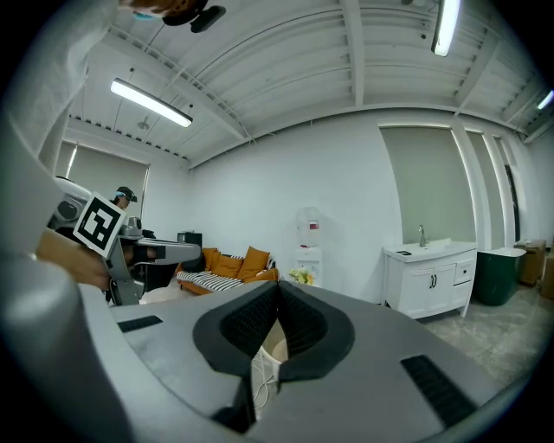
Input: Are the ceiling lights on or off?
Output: They are on.
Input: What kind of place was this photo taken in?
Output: It is a large indoor room with pale walls, a white beamed ceiling and strip lights.
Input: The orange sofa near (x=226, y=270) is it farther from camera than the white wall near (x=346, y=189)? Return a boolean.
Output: True
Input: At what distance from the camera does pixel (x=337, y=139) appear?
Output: About 1.60 metres.
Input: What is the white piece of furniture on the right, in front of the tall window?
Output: It is a white cabinet with a sink and a faucet on top.
